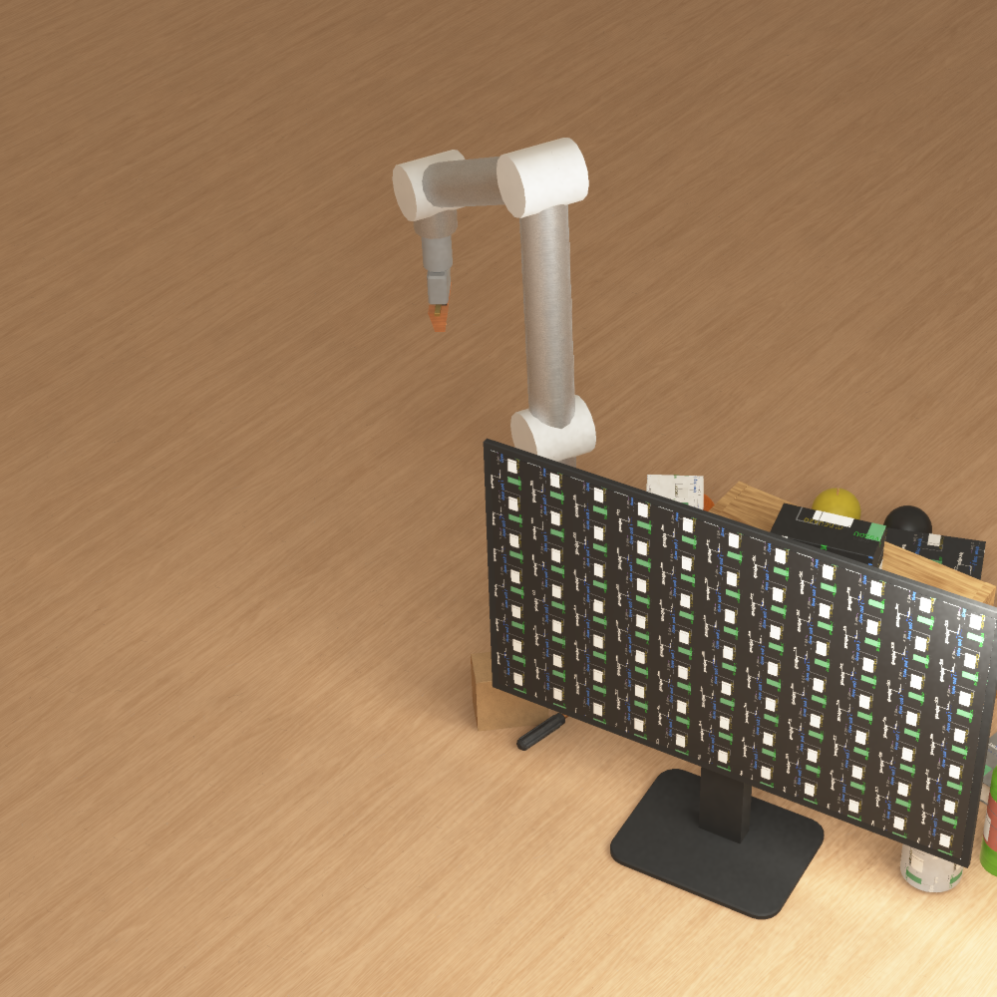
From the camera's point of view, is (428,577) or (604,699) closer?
(604,699)

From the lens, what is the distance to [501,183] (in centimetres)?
293.6

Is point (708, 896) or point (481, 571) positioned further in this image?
point (481, 571)

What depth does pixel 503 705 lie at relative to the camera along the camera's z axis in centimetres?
290.0

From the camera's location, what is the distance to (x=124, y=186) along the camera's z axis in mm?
3970

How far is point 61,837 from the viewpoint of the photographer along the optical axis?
2.800 meters

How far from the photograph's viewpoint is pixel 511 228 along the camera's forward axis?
383.5cm

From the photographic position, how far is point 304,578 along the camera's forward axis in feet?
10.369

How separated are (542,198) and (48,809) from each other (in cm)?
97.1

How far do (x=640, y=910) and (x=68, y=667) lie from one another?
0.848 metres

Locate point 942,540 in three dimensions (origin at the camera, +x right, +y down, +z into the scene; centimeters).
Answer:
(59.4, 5.7, 309.3)

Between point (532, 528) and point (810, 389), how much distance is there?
981 millimetres

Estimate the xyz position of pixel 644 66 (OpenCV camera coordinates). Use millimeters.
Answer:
(269, -795, 4254)

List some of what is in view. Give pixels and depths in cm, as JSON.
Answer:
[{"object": "screwdriver", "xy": [540, 731], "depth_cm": 289.8}]

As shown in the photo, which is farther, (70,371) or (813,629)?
(70,371)

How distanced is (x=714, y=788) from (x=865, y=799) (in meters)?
0.208

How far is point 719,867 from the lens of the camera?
2.723m

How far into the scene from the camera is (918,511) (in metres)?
3.137
